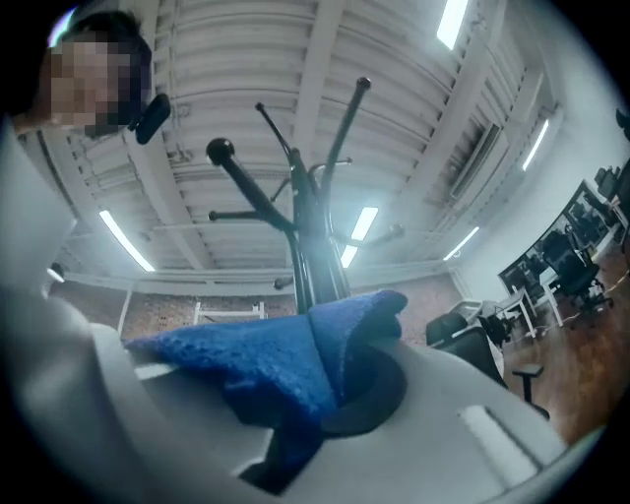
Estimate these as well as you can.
**Distance from camera to point column 345, row 223: does it exceed 1.1 meters?
Options: Yes | No**
Yes

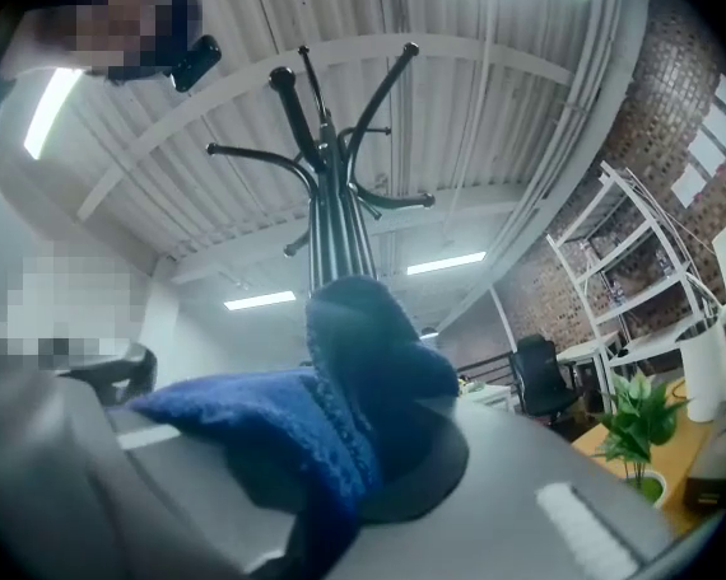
**Distance from camera to point column 502, row 182: does it exceed 0.89 meters?
Options: No | Yes**
Yes

